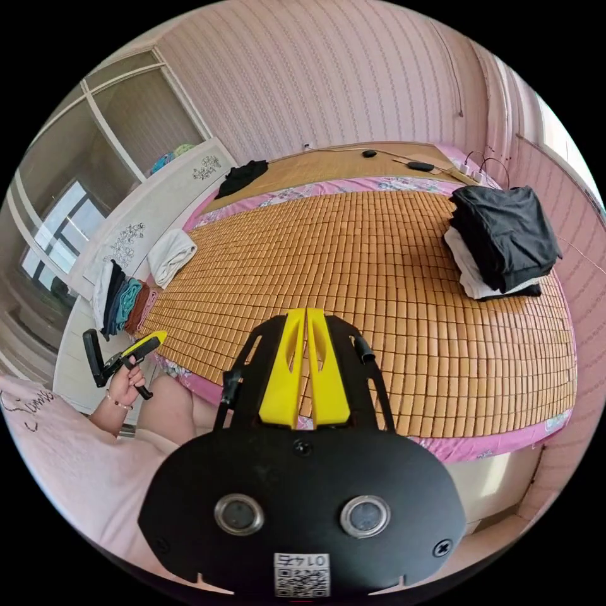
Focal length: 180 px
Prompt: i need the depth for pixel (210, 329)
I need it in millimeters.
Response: about 513 mm

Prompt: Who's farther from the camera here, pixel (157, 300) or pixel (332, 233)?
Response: pixel (157, 300)

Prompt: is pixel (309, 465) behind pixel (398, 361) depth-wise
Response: no

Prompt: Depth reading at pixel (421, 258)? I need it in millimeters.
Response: about 403 mm

